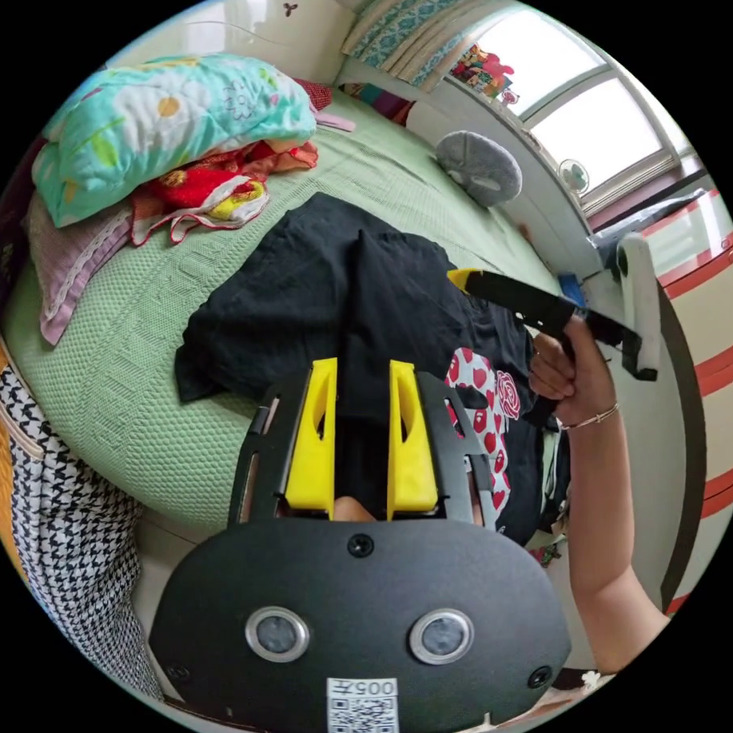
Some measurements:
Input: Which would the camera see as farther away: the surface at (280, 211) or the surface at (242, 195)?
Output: surface at (280, 211)
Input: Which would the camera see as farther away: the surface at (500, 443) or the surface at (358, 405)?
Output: surface at (500, 443)
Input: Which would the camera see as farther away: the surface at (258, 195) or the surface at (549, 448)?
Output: surface at (549, 448)
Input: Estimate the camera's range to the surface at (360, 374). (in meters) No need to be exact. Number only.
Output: 0.24
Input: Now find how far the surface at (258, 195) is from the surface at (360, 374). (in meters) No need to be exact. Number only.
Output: 0.30
